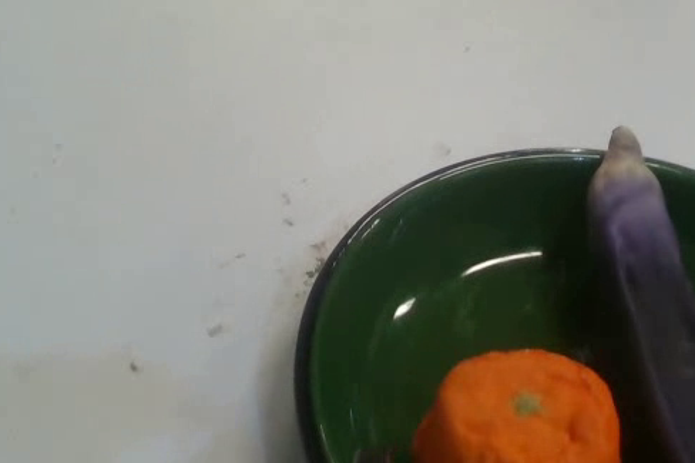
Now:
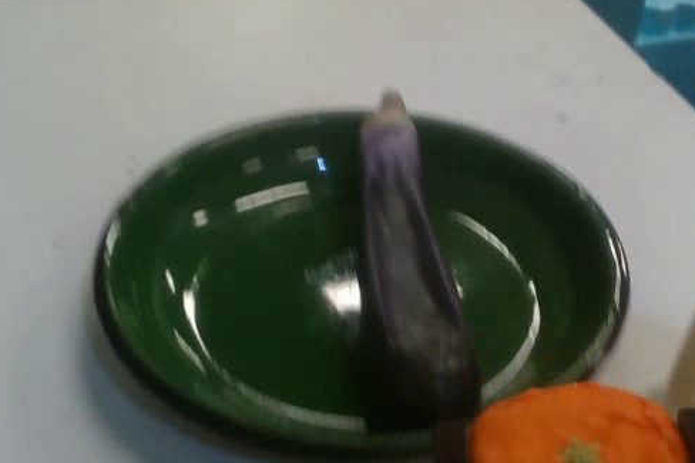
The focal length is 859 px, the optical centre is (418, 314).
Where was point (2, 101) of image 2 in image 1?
[107, 106]
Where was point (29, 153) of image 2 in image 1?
[154, 186]
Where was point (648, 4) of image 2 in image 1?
out of view
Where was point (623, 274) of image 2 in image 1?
out of view
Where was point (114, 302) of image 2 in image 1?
[333, 457]
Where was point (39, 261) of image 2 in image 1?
[194, 356]
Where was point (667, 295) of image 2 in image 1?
out of view
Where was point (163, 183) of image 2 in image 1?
[357, 260]
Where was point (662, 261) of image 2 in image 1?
out of view
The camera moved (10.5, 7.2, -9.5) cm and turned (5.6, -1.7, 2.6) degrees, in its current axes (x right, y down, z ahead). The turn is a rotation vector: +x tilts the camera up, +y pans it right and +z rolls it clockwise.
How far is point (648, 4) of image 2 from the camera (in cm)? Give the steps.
Same point in image 1: out of view, so can't triangulate
Depth ≈ 114.7 cm
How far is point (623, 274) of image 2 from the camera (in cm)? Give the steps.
Same point in image 1: out of view, so can't triangulate
Depth ≈ 37.3 cm
